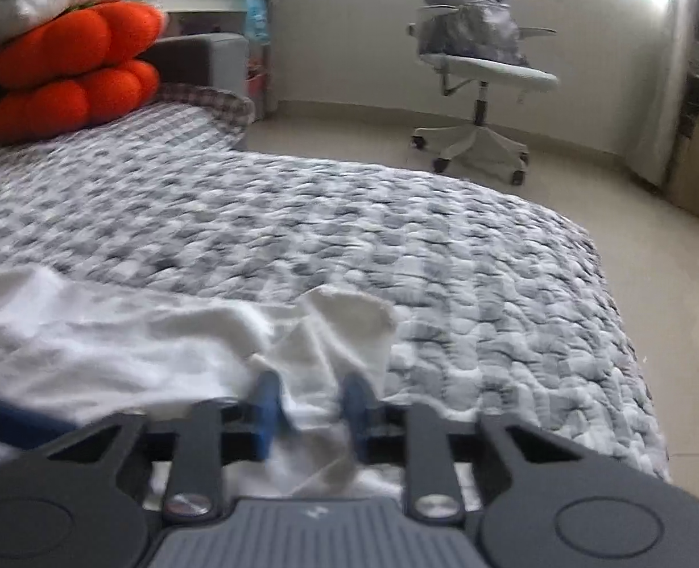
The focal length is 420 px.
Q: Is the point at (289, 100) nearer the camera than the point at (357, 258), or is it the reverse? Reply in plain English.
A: Looks like the point at (357, 258).
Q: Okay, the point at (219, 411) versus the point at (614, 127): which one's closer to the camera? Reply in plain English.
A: The point at (219, 411), by the look of it.
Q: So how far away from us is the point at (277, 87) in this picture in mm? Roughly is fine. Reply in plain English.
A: 2261 mm, roughly.
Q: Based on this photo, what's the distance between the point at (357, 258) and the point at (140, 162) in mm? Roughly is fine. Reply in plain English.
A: Looks like 303 mm.
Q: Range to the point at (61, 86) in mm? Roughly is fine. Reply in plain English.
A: It's about 568 mm away.
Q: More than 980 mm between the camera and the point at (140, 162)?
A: Nope.
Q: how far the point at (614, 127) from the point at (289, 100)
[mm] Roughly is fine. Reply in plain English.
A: Estimated: 1920 mm.
